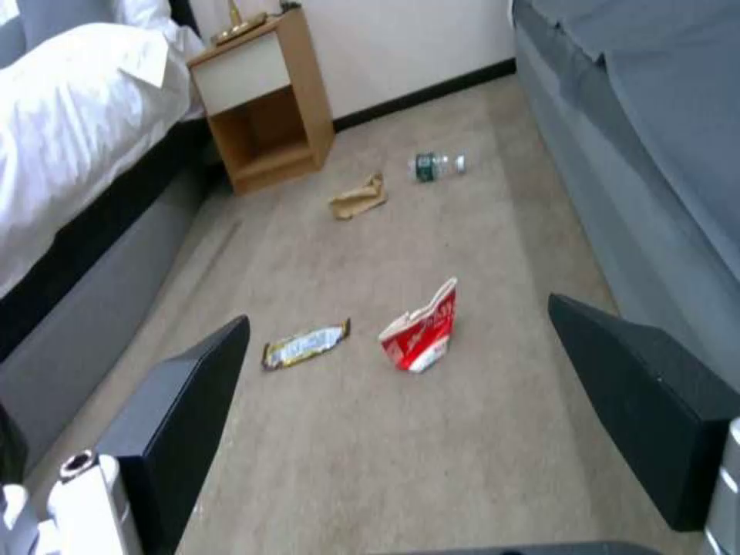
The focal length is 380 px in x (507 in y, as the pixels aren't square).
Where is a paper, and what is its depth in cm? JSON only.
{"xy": [358, 198], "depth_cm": 117.8}
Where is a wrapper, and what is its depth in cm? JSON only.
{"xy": [304, 344], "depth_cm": 84.2}
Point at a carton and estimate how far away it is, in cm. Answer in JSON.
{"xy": [422, 334], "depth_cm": 69.9}
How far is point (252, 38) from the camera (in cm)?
132.7
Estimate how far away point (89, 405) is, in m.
0.956
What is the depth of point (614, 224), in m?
0.557
